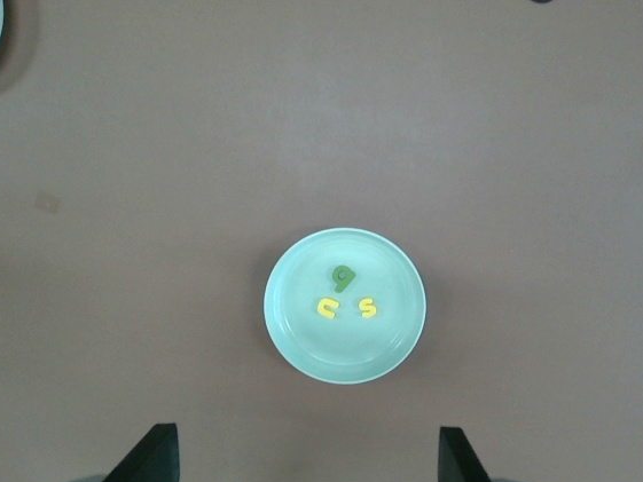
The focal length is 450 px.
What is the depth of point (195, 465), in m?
0.619
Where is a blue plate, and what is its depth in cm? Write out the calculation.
Location: (345, 297)
Edge pixels: (264, 305), (425, 305)
Span in the image = 425 − 264 = 161 px
Physical span ≈ 19.9 cm
Distance = focal length × physical span ÷ span in the image = 450 × 19.9 ÷ 161 = 55.6 cm
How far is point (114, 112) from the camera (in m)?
0.532
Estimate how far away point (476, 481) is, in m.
0.115
